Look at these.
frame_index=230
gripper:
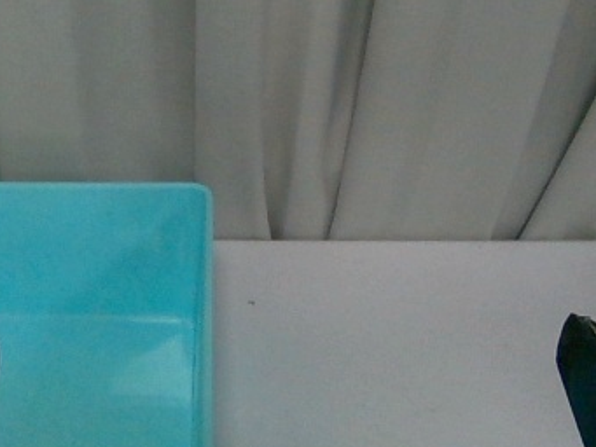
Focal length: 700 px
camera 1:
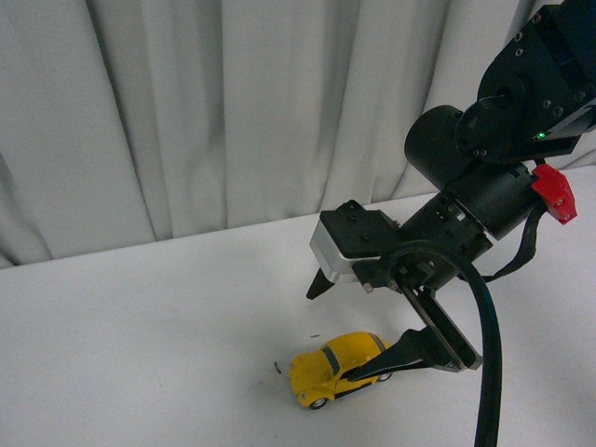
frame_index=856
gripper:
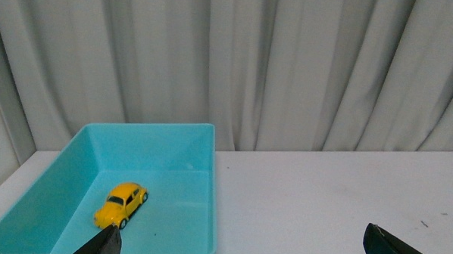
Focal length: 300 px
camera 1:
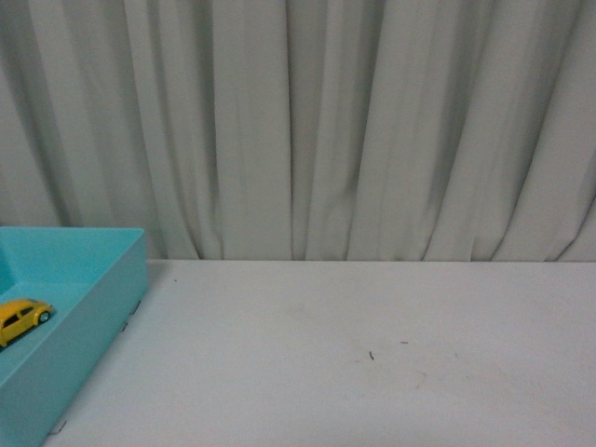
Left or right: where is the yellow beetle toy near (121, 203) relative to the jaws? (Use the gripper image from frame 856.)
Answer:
The yellow beetle toy near (121, 203)? left.
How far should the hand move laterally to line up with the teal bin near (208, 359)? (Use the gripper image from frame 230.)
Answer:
Estimate: 6 millimetres to the left.
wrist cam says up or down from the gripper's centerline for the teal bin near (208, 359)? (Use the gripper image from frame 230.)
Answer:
The answer is down.
